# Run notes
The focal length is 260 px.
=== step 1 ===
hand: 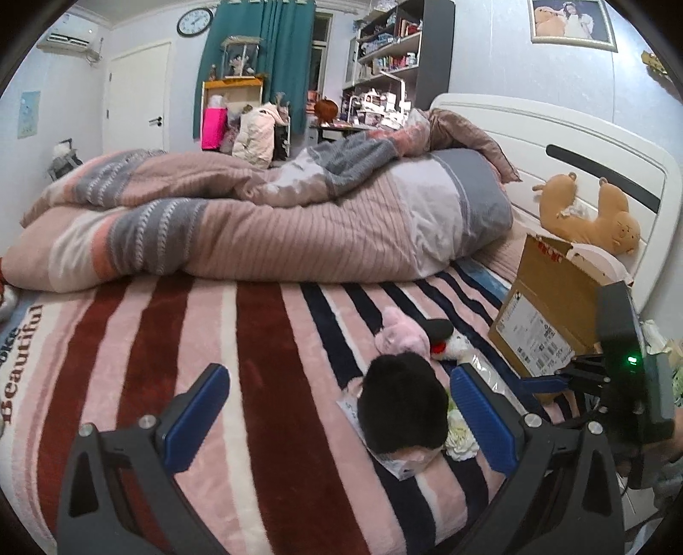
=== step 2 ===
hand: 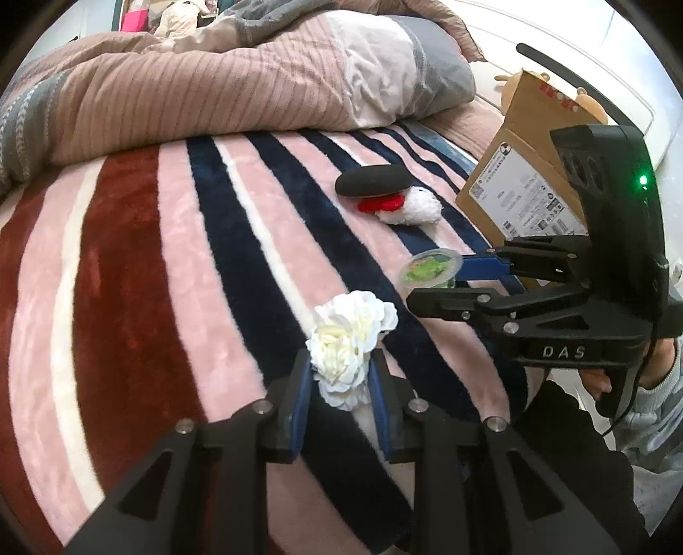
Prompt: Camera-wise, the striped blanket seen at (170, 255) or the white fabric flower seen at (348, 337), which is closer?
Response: The white fabric flower

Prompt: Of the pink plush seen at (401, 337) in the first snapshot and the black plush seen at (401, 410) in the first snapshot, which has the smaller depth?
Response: The black plush

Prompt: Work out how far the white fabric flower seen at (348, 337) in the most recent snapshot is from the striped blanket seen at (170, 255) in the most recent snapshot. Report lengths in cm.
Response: 12.3cm

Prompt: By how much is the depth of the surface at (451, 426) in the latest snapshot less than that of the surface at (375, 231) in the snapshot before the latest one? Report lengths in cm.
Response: 37.8cm

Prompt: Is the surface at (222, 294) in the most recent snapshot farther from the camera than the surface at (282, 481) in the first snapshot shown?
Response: No

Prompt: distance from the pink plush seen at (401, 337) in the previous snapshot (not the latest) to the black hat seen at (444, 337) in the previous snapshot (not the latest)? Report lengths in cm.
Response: 8.4cm

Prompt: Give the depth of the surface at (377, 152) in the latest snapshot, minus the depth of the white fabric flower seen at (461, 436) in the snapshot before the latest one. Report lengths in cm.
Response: 8.8cm

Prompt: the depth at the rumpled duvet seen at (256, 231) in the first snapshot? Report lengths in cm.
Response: 37.4cm

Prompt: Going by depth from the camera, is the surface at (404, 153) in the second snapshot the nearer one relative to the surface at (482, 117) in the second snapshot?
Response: Yes

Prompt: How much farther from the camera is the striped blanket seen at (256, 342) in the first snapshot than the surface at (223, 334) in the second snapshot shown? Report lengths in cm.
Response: 18.9cm

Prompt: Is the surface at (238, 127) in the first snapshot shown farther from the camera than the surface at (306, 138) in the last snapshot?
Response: Yes

